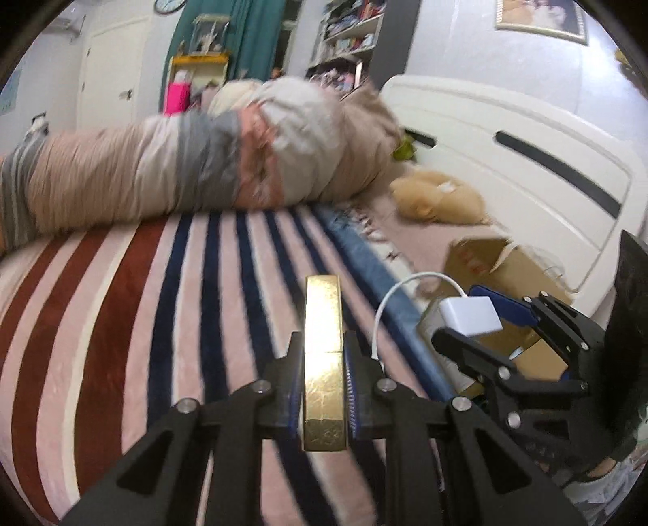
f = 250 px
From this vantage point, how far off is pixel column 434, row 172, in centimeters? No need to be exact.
Looking through the camera, pixel column 434, row 172 is about 71 cm away.
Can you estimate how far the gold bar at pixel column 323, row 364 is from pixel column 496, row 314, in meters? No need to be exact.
In the real scene, pixel column 496, row 314 and the gold bar at pixel column 323, row 364 are separated by 0.13 m, point to point.
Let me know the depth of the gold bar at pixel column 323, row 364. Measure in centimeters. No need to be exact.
Looking through the camera, the gold bar at pixel column 323, row 364 is about 10 cm away.
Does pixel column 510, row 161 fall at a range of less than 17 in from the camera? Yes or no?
No.
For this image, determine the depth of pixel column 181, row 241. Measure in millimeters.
Pixel column 181, row 241 has a depth from the camera of 447 mm.
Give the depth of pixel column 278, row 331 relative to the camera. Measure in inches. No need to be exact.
In this image, the depth of pixel column 278, row 331 is roughly 13 in.
